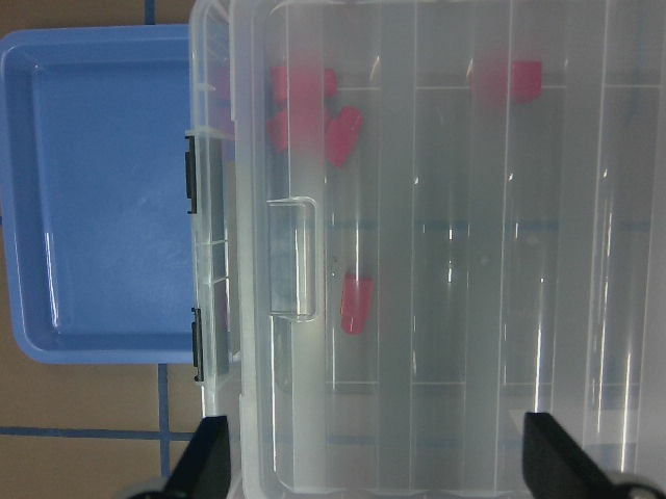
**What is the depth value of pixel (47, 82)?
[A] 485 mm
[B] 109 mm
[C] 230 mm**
[A]

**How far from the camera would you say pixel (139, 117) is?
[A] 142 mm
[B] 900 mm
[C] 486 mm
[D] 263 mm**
[C]

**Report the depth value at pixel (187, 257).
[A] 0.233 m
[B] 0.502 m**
[B]

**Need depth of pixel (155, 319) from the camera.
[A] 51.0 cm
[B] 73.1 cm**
[A]

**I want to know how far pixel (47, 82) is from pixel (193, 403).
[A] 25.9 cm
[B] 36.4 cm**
[B]

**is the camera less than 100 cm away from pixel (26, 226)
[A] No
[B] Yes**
[B]

